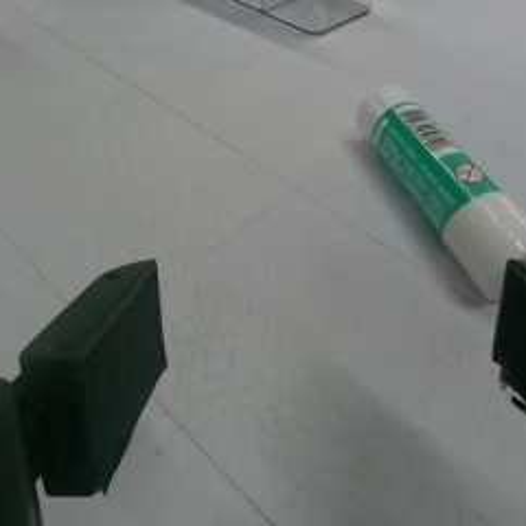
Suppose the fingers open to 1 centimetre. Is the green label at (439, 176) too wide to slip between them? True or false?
True.
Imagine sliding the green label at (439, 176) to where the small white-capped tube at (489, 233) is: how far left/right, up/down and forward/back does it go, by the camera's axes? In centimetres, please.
Right 1.0 centimetres, down 2.1 centimetres, back 1.7 centimetres.
